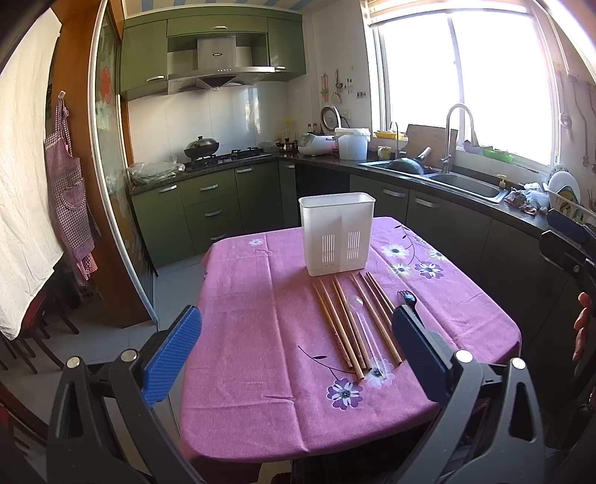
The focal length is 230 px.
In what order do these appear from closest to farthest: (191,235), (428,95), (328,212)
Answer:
(328,212) → (428,95) → (191,235)

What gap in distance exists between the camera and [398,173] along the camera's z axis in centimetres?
101.8

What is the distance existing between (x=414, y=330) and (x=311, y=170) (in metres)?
1.56

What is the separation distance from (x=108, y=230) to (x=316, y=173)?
1362 mm

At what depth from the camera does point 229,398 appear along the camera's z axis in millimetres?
251

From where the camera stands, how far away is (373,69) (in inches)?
54.00

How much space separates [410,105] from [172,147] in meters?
2.14

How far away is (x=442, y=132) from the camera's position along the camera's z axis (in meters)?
1.11

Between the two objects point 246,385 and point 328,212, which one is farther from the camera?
point 328,212

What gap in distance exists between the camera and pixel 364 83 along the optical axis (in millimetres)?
1466

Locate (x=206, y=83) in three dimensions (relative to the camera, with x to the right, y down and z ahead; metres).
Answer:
(-0.805, -1.452, 1.580)

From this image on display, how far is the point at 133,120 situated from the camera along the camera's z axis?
153.9cm

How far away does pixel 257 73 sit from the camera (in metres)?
1.64

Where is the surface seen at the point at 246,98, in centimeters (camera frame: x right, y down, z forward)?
(-52.8, -155.7, 204.3)

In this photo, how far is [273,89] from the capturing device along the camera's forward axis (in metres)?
2.15

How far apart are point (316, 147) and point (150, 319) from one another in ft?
5.65

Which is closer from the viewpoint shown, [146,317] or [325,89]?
[146,317]

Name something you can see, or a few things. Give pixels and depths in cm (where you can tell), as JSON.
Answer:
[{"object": "black plastic fork", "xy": [408, 298], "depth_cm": 38.8}, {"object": "white slotted utensil caddy", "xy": [337, 234], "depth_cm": 44.5}, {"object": "purple flowered tablecloth", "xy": [253, 335], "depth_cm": 35.6}, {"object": "clear plastic spoon", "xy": [363, 320]}]
